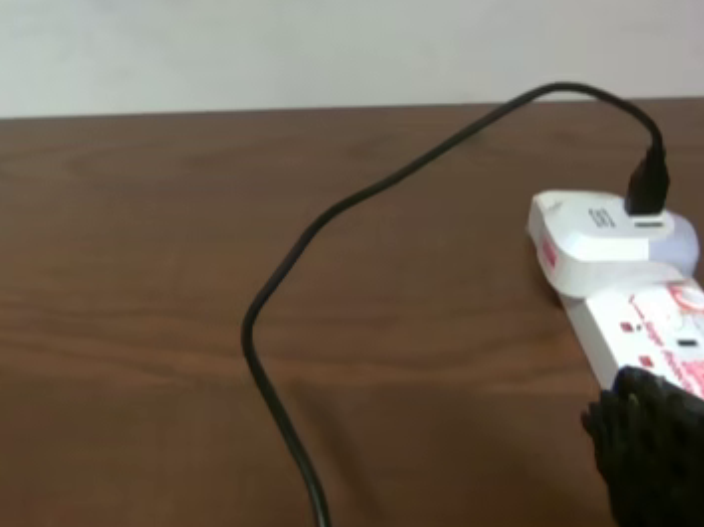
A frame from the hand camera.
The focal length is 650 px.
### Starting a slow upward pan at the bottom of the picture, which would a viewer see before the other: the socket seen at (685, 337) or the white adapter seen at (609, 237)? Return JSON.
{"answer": "the socket"}

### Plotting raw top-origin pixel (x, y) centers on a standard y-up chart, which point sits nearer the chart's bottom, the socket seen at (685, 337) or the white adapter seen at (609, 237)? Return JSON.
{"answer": "the white adapter"}

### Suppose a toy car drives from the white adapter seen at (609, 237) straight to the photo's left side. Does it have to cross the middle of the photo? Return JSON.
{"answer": "yes"}

